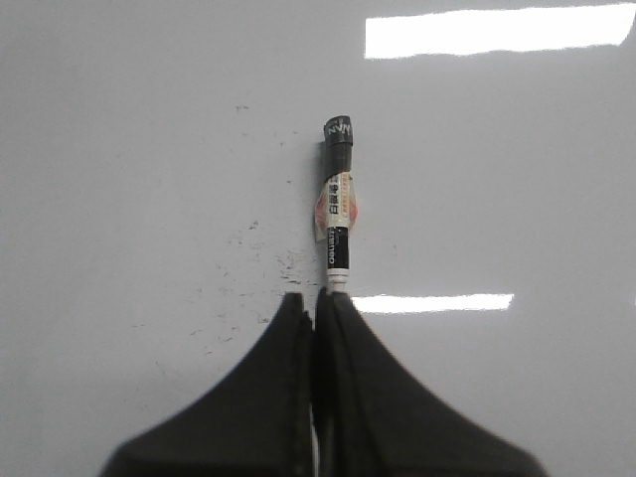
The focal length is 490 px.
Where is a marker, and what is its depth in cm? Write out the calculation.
Pixel: (336, 209)
Edge pixels: (318, 203), (355, 203)
Size in the image = 355 - 318 = 37 px
Physical size: about 2.5 cm
Distance from the camera = focal length * physical size / size in the image = 490 * 2.5 / 37 = 33.1 cm
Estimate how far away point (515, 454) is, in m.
0.06
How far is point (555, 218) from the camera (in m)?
0.35
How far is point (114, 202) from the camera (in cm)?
35.2
